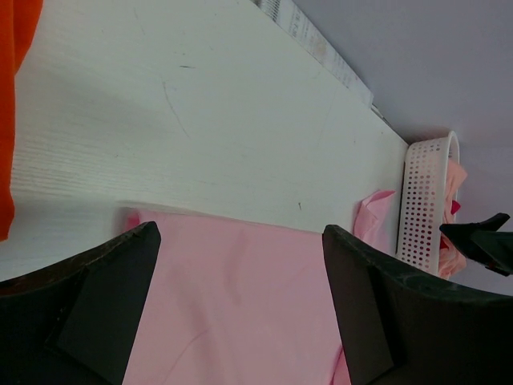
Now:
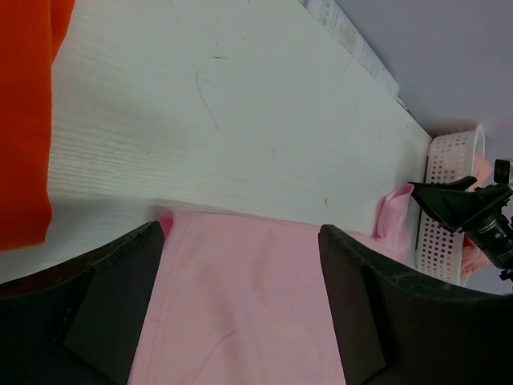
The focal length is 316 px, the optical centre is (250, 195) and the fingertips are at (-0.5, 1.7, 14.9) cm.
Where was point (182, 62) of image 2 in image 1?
[149, 70]
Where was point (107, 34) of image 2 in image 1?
[74, 45]
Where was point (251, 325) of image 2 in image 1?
[224, 325]
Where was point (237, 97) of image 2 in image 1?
[205, 104]
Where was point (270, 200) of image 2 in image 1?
[242, 202]
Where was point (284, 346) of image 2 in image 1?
[260, 346]
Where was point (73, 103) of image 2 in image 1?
[39, 109]
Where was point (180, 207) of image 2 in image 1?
[148, 208]
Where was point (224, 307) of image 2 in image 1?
[195, 307]
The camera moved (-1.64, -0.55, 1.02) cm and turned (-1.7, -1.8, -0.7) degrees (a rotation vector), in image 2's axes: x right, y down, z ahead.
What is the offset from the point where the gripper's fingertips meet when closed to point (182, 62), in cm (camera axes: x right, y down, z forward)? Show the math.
Match in image 1: (149, 70)
Lens distortion: small
Corrected for the turn = (149, 70) rotated by (1.7, 1.8, 0.7) degrees = (160, 59)
Shift in x = 160 - 182 = -22 px
Pixels from centre = 160 - 250 = -90 px
Depth = (focal length * move right - pixels from centre * move ahead) / shift = (316 * (-1.64) - (-90) * 1.02) / (-22) = (-518.24 - (-91.8)) / (-22) = -426.44 / (-22) = 19.4 cm
Right of the camera = (x - centre x) * depth / focal length = (182 - 250) * 19.4 / 316 = -4.2 cm
Down from the camera = (y - centre y) * depth / focal length = (62 - 195) * 19.4 / 316 = -8.2 cm
Offset = (right, down, depth) - fingertips = (-4.2, -8.2, 19.4) - (-0.5, 1.7, 14.9) = (-3.7, -9.9, 4.5) cm
Would closing now pinch that exact spot? no
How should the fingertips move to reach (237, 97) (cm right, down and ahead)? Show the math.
Match in image 1: (205, 104)
Lens distortion: small
Corrected for the turn = (205, 104) rotated by (1.7, 1.8, 0.7) degrees = (216, 94)
Shift in x = 216 - 237 = -21 px
Pixels from centre = 216 - 250 = -34 px
Depth = (focal length * move right - pixels from centre * move ahead) / shift = (316 * (-1.64) - (-34) * 1.02) / (-21) = (-518.24 - (-34.68)) / (-21) = -483.56 / (-21) = 23.0 cm
Right of the camera = (x - centre x) * depth / focal length = (237 - 250) * 23.0 / 316 = -0.9 cm
Down from the camera = (y - centre y) * depth / focal length = (97 - 195) * 23.0 / 316 = -7.1 cm
Offset = (right, down, depth) - fingertips = (-0.9, -7.1, 23.0) - (-0.5, 1.7, 14.9) = (-0.4, -8.8, 8.1) cm
Would closing now pinch that exact spot? no
